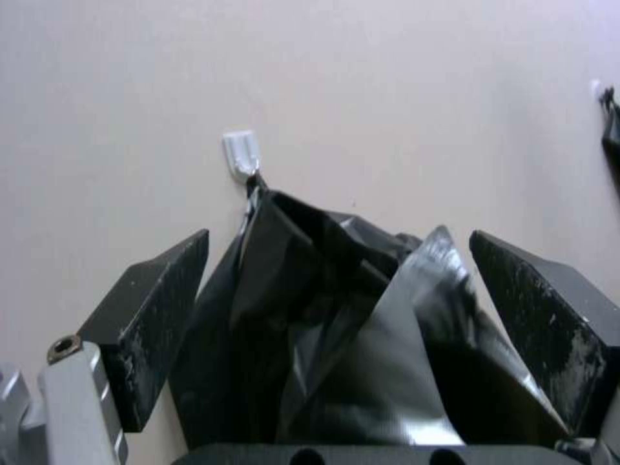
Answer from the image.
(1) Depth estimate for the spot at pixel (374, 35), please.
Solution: 0.597m.
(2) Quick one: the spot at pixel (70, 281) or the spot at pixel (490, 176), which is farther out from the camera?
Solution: The spot at pixel (490, 176).
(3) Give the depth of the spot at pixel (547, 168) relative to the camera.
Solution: 0.816m.
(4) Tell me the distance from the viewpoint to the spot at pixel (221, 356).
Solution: 0.329m.
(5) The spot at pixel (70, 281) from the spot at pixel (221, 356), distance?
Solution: 0.161m.
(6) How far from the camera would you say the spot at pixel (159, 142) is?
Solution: 0.379m.
